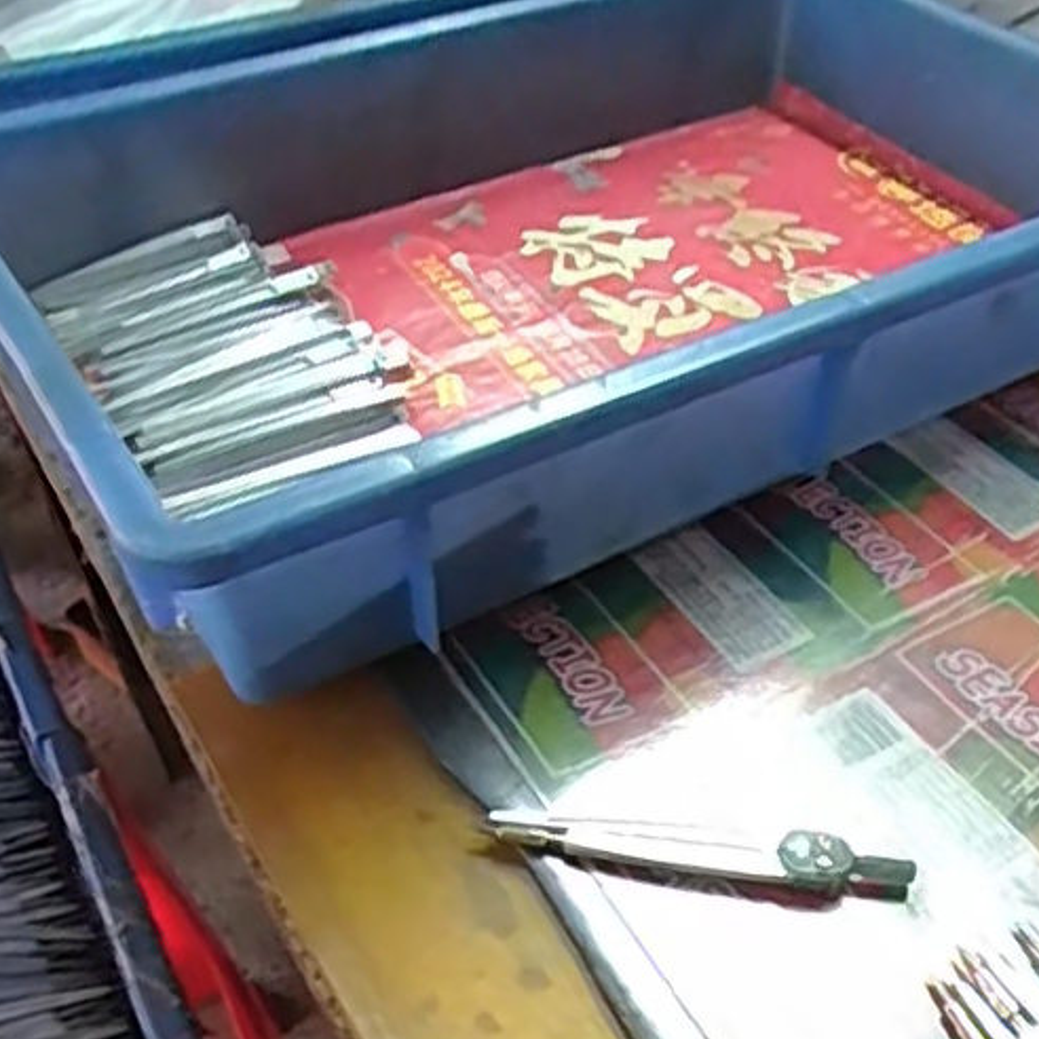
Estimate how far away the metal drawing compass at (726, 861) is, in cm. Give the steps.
Endpoints: (486, 818), (915, 880)
Physical size ≈ 11.2 cm
Apparent size = √((915 - 486)² + (880 - 818)²) = 433 px
Focal length ≈ 1190 px
Depth = focal length · physical size / apparent size = 1190 · 11.2 / 433 = 30.8 cm
